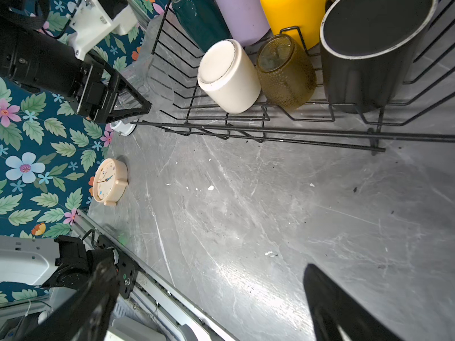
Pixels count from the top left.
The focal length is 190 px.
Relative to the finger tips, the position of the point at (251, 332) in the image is lower.
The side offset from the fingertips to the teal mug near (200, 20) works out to 1.1 centimetres to the left.
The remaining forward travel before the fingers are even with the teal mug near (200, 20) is 38.3 centimetres.
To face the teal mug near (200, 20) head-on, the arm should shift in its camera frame up.
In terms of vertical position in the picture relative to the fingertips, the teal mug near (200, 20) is further up.
